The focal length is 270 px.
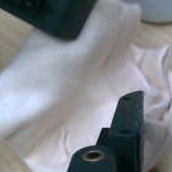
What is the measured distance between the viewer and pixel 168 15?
18.1 centimetres

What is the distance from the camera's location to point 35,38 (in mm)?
110

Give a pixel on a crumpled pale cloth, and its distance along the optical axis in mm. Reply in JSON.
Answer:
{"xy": [75, 106], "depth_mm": 115}

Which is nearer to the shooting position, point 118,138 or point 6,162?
point 118,138

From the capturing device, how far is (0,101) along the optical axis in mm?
109

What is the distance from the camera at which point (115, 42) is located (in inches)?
4.62

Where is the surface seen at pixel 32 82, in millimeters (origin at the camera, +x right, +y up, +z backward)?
(-19, 1, -108)

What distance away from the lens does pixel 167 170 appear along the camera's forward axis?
0.126 m

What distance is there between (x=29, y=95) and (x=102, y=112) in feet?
0.098

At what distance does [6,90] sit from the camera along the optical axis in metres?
0.109

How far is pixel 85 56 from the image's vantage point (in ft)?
0.353

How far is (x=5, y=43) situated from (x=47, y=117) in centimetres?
12.9

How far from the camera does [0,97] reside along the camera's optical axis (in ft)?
0.357

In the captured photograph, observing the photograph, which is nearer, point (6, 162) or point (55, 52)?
point (55, 52)

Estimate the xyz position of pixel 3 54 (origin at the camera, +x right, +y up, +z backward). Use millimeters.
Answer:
(-58, 22, -215)

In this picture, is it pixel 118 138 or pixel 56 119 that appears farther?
pixel 56 119

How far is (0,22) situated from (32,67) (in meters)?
0.147
